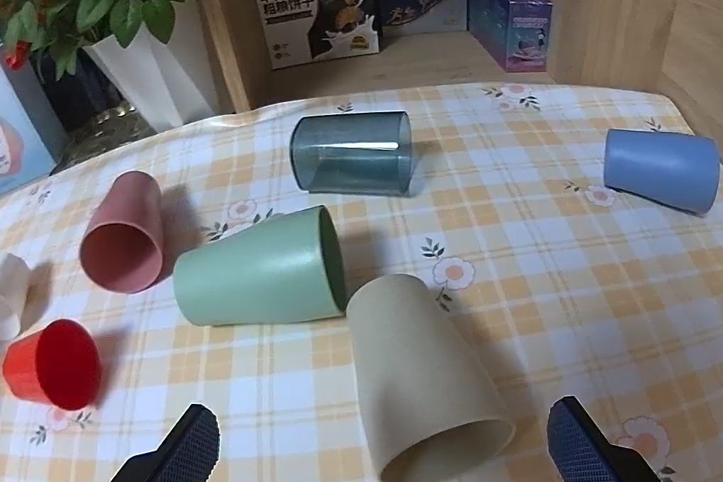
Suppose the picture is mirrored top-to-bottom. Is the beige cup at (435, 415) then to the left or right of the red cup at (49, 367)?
right

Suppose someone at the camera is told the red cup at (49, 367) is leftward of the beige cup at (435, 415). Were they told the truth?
yes

